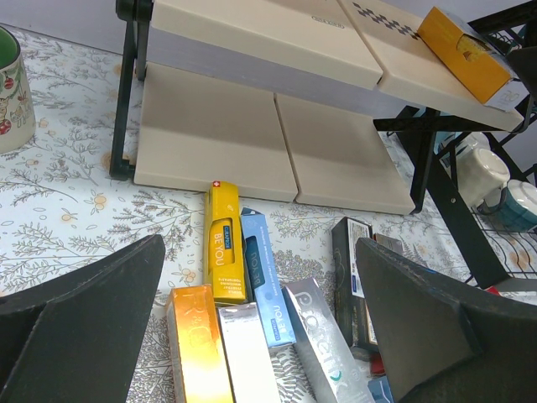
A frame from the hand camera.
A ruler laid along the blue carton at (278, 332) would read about 171 mm.
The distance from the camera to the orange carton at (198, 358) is 291 mm.
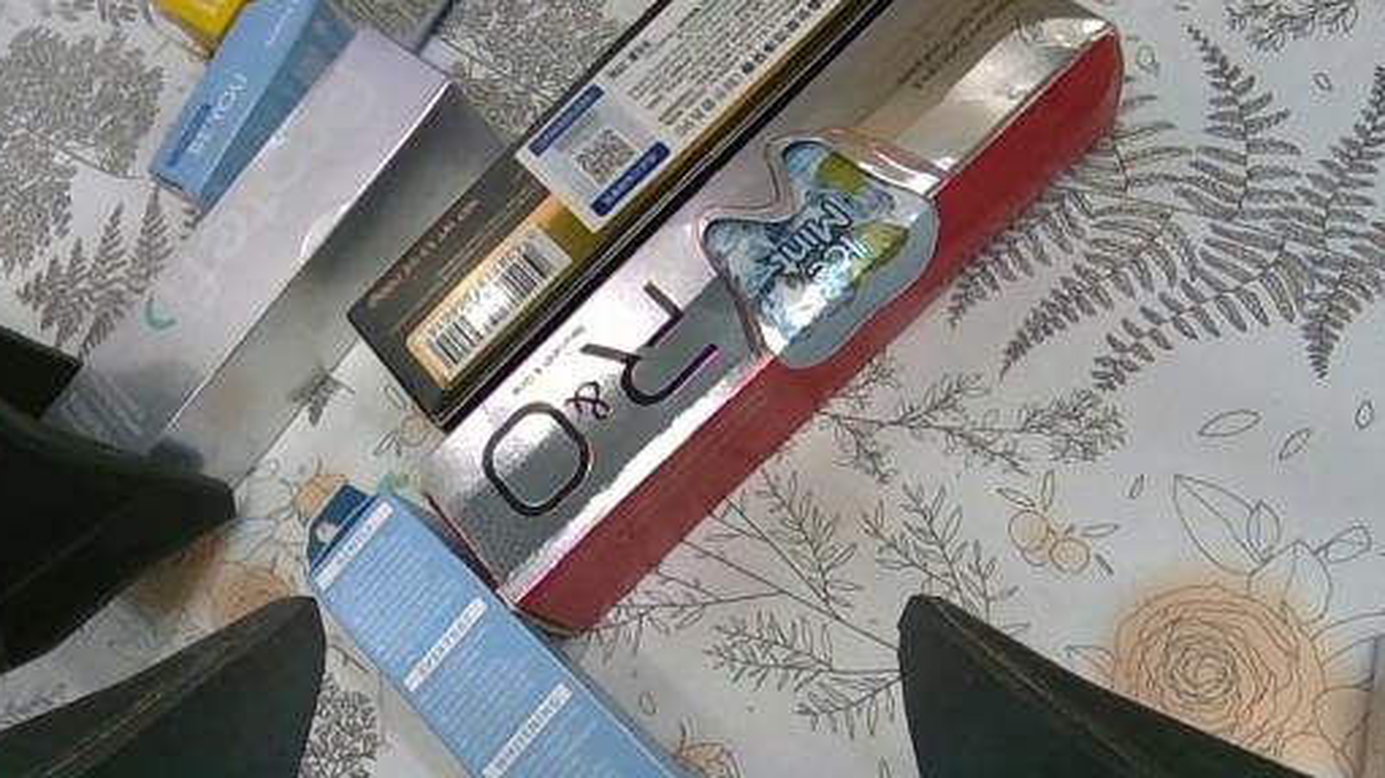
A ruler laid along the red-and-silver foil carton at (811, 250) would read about 183 mm.
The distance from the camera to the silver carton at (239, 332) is 299 mm.
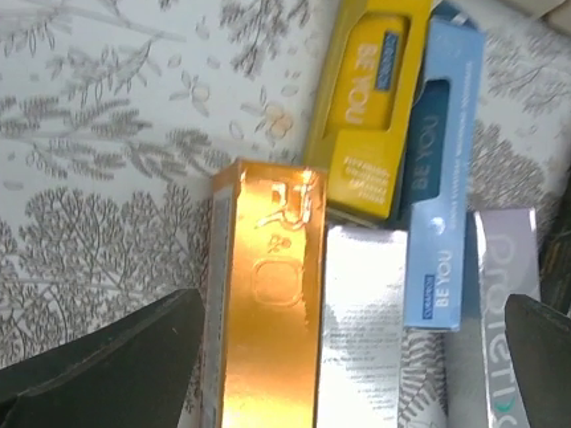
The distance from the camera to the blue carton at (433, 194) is 262 mm.
